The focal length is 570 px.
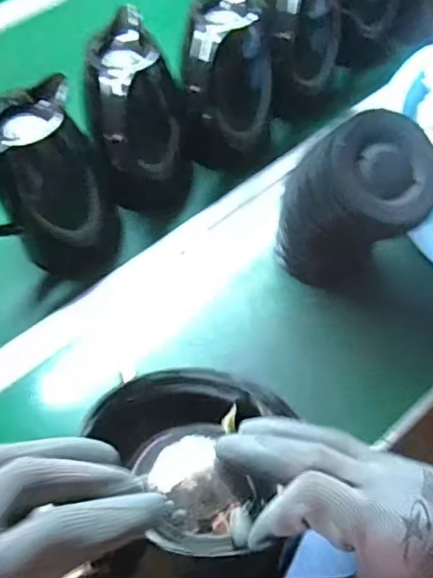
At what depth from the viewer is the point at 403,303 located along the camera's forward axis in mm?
684

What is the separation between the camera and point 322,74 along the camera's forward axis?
2.736 ft

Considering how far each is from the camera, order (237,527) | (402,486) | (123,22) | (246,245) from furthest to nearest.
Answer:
(246,245) > (123,22) > (237,527) > (402,486)

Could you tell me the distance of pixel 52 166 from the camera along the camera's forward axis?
2.105 feet

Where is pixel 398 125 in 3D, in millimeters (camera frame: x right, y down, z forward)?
(174, -155, 550)

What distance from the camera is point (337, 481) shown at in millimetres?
251

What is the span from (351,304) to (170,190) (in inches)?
11.63

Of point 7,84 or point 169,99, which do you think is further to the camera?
point 7,84

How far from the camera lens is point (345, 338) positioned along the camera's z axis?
68.3cm

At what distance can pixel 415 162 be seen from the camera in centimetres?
54.6

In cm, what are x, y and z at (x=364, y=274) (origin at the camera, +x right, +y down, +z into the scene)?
(17.8, -1.7, 68.6)

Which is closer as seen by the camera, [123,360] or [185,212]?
[123,360]

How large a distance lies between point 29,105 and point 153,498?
0.488 m

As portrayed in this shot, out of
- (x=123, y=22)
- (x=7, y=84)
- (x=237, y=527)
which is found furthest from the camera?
(x=7, y=84)

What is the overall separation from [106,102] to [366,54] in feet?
1.634

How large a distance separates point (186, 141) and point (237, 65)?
0.111 metres

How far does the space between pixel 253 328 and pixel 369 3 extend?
52.3cm

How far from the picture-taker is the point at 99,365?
0.690 metres

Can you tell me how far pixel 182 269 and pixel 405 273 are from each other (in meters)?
0.279

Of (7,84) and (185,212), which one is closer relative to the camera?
(185,212)

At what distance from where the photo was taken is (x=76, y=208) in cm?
68.7

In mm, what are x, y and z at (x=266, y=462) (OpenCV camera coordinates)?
(24, 85, 273)

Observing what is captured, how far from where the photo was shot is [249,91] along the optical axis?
755 mm
